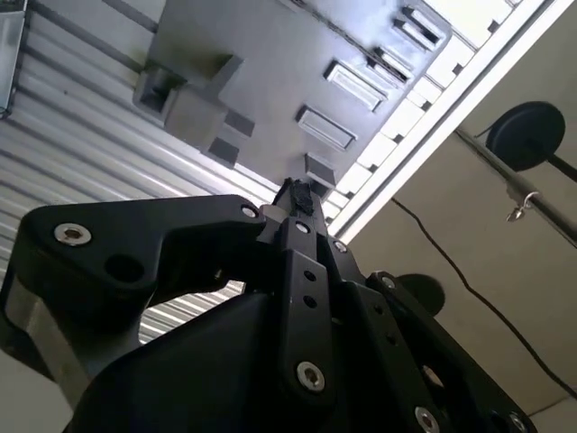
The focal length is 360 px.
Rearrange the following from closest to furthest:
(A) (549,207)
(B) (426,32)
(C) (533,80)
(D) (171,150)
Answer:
1. (B) (426,32)
2. (D) (171,150)
3. (A) (549,207)
4. (C) (533,80)

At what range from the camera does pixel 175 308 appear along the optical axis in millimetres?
496

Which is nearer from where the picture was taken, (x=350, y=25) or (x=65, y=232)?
(x=65, y=232)

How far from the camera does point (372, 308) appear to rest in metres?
0.09

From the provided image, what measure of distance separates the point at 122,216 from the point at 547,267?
1825mm

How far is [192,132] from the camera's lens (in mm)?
207

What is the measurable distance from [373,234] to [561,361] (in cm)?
137.9

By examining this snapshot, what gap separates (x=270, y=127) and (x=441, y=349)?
28.4cm

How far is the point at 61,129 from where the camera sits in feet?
1.17

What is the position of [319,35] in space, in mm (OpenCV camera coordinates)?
(27, -152, 299)

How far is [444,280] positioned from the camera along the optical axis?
5.036 ft

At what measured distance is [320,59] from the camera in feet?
1.01

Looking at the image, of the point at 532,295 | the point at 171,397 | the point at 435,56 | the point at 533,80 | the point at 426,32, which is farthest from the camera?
the point at 532,295

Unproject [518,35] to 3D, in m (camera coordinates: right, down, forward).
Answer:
(0.198, -0.155, 0.303)

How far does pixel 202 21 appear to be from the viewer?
0.30m

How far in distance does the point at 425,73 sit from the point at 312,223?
0.26 m

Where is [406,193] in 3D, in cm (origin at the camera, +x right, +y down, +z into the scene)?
(42.8, -8.1, 128.7)

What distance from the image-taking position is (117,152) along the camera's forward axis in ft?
1.21

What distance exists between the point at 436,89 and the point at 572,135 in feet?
3.71

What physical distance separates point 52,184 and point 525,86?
1225 millimetres

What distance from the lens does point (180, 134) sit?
208mm

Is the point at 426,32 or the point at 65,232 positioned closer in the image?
the point at 65,232

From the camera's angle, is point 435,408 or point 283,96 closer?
point 435,408
